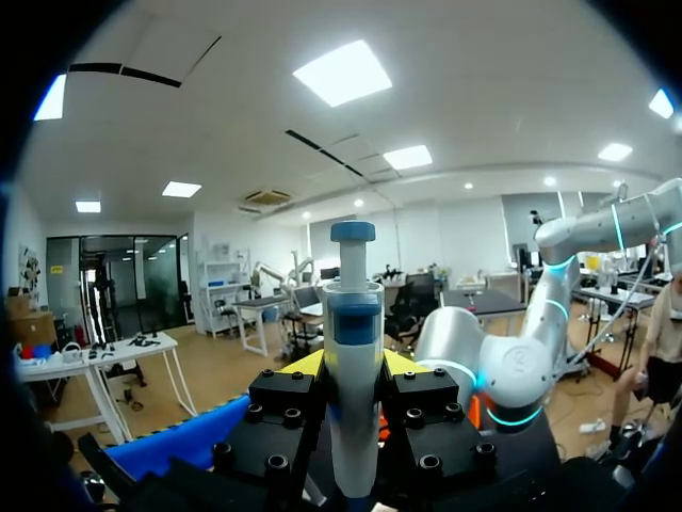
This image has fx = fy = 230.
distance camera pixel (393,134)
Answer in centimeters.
Pixel (393,134) sits about 229.9 cm away.
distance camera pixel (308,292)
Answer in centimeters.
Pixel (308,292) sits about 244.2 cm away.
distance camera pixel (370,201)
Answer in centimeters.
Pixel (370,201) sits about 485.3 cm away.
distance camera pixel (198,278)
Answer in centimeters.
Pixel (198,278) sits about 395.8 cm away.
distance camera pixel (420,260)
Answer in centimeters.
Pixel (420,260) sits about 514.4 cm away.
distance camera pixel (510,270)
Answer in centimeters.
Pixel (510,270) sits about 417.6 cm away.
